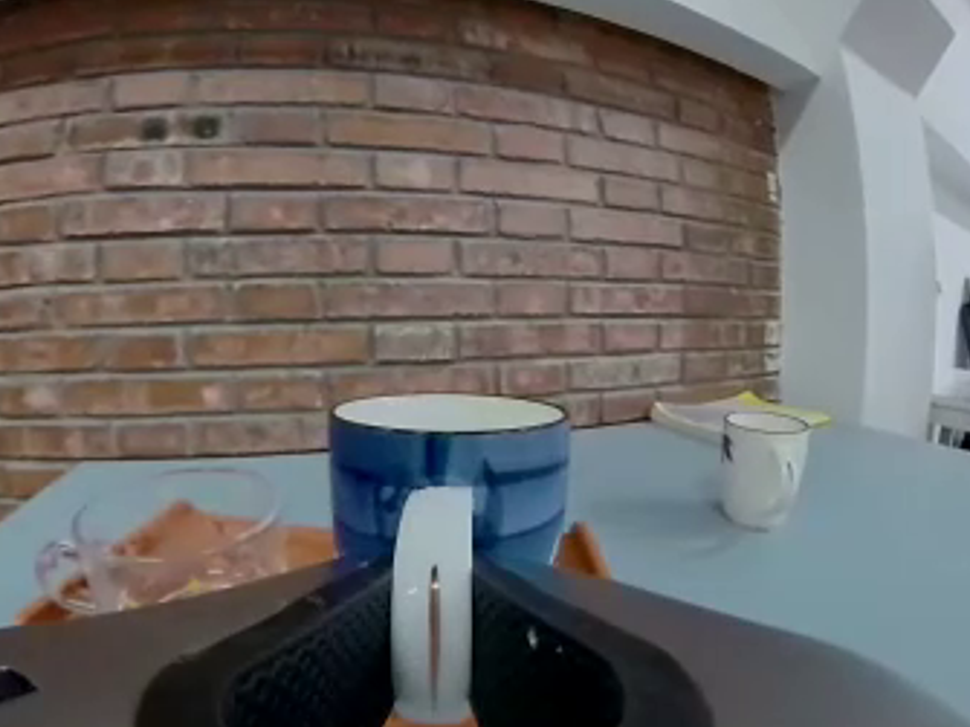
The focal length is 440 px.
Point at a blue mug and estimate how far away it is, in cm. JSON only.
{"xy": [447, 467], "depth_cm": 11.3}
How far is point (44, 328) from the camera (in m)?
0.469
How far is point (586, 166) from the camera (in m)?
0.630
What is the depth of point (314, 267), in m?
0.550
